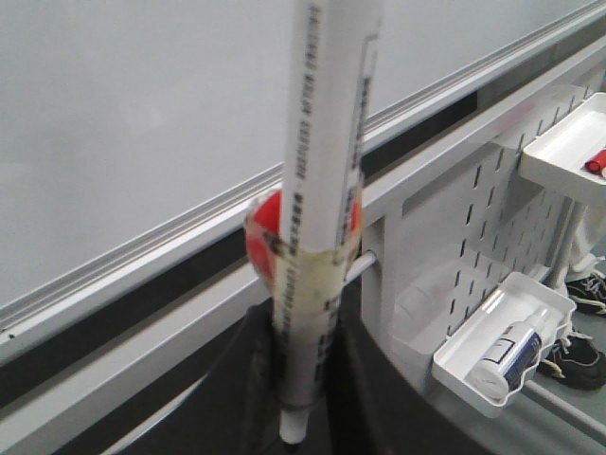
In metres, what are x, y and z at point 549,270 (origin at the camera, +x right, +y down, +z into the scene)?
(0.397, 0.100, 0.760)

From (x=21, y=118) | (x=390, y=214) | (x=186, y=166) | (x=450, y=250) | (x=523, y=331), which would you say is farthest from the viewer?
(x=523, y=331)

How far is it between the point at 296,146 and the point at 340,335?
4.1cm

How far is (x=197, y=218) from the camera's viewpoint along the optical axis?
20.2cm

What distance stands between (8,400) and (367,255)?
222 millimetres

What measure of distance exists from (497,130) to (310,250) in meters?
0.340

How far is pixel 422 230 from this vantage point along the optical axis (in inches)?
15.01

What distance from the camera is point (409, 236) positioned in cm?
36.6

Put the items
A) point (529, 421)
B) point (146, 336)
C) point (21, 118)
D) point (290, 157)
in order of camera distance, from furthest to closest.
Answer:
point (529, 421)
point (146, 336)
point (21, 118)
point (290, 157)

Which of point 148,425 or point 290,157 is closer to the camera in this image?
point 290,157

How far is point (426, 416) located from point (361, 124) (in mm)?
49

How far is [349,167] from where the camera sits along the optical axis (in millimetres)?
89

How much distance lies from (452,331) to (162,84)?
485 millimetres

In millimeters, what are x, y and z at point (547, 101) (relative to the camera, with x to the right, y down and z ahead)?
(244, -106, 470)

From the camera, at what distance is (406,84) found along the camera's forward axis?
277 millimetres

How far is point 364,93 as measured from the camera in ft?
0.269

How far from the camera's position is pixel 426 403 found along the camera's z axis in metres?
0.075

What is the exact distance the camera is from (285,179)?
0.093 metres

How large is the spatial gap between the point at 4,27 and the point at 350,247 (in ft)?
0.369

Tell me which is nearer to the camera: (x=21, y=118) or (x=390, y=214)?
(x=21, y=118)

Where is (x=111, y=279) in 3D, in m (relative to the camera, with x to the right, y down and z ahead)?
(-0.074, 0.027, 0.181)

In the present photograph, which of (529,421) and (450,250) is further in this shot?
(529,421)

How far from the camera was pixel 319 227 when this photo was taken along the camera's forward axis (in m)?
0.094
